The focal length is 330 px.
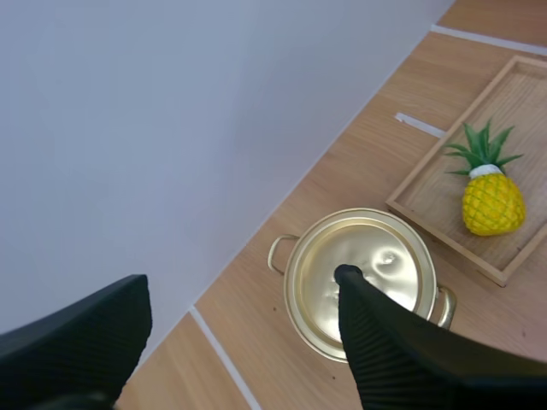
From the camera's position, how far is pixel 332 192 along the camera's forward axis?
1.842 ft

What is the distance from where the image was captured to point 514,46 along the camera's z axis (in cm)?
49.4

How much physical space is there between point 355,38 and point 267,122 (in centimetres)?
18.0

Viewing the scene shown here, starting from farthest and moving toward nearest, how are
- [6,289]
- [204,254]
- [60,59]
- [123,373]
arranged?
[204,254]
[6,289]
[60,59]
[123,373]

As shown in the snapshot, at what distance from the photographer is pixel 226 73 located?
15.68 inches

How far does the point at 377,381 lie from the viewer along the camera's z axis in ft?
0.261

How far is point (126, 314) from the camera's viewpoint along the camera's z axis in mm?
96

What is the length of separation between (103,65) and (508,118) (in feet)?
1.637

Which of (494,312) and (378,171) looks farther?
(378,171)

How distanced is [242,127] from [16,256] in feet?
0.990

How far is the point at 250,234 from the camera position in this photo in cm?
56.5

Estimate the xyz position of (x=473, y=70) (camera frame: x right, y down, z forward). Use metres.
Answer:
(0.303, -0.208, 0.514)

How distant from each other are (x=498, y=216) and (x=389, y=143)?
22.5 centimetres

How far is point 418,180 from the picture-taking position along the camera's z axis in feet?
1.602

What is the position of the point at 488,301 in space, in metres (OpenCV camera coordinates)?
(0.242, 0.115, 0.381)

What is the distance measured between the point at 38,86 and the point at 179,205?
8.10 inches

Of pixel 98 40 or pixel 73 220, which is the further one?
pixel 73 220

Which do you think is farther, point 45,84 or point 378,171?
point 378,171

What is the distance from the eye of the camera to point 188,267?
51.7 centimetres

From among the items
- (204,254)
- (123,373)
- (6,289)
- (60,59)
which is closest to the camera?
(123,373)

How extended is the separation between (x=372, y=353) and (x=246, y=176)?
0.426 meters

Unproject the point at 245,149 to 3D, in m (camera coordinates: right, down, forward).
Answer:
(-0.048, -0.075, 0.471)

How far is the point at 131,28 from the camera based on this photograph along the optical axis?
318mm
